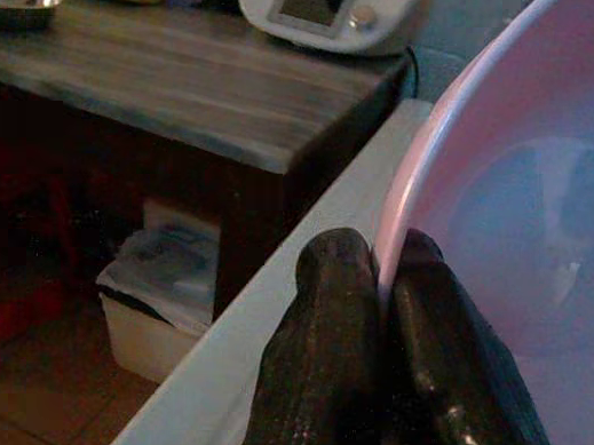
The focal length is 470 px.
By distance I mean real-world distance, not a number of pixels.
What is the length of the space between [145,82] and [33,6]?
239 mm

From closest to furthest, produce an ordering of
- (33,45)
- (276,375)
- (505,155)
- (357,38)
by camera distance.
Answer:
1. (276,375)
2. (505,155)
3. (33,45)
4. (357,38)

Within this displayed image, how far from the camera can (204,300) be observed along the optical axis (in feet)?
2.857

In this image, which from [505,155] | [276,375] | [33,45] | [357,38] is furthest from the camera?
[357,38]

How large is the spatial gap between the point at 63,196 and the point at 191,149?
716mm

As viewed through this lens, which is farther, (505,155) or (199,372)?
(199,372)

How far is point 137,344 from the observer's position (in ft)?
3.112

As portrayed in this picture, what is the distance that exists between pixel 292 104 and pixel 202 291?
0.504 metres

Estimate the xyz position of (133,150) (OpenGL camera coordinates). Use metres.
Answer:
(-0.149, 0.066, -0.431)

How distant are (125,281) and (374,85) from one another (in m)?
0.580

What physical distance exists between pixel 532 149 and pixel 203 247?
0.924 metres

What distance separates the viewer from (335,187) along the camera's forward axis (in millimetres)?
346

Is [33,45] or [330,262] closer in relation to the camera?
[330,262]

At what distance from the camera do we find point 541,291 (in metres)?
0.127

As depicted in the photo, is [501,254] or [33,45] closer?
[501,254]

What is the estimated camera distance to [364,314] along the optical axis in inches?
2.59

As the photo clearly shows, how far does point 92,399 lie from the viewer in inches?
37.47

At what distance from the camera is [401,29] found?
2.292ft

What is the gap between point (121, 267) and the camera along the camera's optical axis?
912 mm

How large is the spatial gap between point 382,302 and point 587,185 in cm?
8.2

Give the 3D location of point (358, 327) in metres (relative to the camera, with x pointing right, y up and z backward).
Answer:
(0.009, -0.015, -0.064)

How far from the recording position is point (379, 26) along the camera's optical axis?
0.669 m

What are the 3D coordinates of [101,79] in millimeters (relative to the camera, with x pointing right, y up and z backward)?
(-183, 134, -442)
